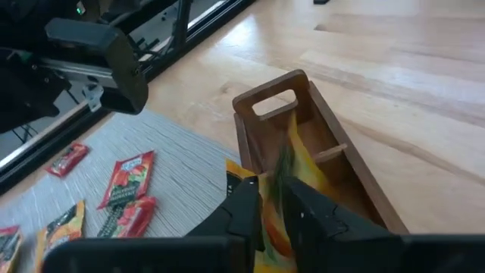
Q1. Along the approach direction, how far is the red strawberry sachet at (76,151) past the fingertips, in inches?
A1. 11.4in.

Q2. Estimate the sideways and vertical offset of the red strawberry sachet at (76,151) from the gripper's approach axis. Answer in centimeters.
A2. 30.0cm left, 10.7cm down.

